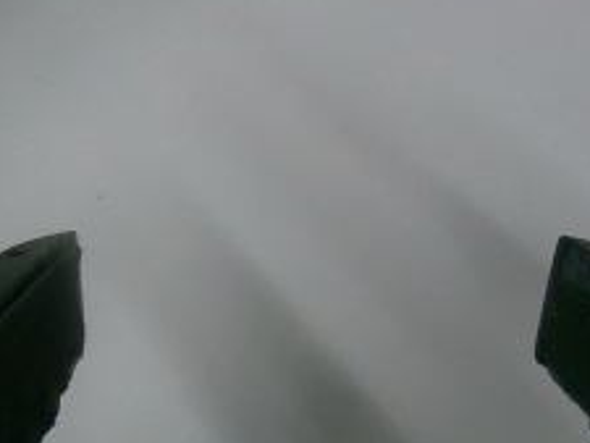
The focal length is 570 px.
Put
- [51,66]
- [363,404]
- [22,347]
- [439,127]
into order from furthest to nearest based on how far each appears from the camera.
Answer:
1. [51,66]
2. [439,127]
3. [363,404]
4. [22,347]

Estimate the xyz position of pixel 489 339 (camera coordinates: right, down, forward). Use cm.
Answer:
(5.4, 3.3, 16.3)

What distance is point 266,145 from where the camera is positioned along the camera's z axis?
0.19 m

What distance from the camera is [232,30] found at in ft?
0.71

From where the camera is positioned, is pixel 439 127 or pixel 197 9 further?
pixel 197 9

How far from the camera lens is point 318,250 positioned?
0.583 ft

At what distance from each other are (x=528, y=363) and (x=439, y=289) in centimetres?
3.1

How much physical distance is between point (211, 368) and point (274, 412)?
22mm

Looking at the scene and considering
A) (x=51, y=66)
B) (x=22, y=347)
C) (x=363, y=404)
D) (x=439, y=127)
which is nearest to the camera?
(x=22, y=347)

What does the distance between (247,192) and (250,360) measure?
0.06 m

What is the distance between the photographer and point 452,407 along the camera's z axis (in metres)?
0.16

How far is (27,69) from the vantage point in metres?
0.22

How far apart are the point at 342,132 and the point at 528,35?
74 millimetres

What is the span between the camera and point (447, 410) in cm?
15.6

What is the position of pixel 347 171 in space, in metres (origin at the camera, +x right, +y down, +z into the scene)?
(0.017, -0.016, 0.188)

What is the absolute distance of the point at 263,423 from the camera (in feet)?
0.52

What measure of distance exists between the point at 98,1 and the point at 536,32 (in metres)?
0.17

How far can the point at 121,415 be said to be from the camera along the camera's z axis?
0.16 metres

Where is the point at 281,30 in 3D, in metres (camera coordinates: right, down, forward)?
(-0.005, -0.071, 0.214)

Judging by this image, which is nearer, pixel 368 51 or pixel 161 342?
pixel 161 342

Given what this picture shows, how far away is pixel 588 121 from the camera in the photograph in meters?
0.19

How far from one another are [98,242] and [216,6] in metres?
0.10

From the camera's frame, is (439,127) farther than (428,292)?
Yes
